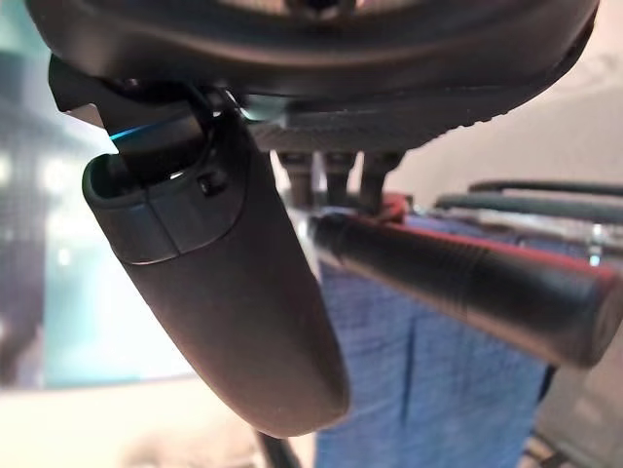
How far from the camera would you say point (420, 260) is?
0.129 metres

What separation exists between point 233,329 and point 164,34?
59 mm

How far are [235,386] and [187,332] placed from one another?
2.2 cm

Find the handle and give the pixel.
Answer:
(467, 283)

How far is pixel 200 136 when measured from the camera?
5.5cm

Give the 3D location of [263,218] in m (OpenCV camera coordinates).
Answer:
(-0.010, -0.005, 0.064)

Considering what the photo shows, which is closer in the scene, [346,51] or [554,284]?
[346,51]

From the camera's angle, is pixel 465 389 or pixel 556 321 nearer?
pixel 556 321

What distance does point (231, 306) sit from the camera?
0.068 metres

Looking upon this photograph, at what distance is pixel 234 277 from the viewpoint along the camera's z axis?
0.065 metres

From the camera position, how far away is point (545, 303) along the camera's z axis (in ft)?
0.300

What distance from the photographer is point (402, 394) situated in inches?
11.69

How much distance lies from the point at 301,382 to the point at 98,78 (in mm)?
81

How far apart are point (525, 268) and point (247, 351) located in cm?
9.7

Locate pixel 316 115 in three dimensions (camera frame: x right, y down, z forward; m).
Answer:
(0.001, -0.027, 0.062)

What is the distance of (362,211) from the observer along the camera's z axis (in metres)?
0.185

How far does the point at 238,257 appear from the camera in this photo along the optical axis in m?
0.063

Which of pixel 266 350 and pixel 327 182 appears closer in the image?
pixel 266 350
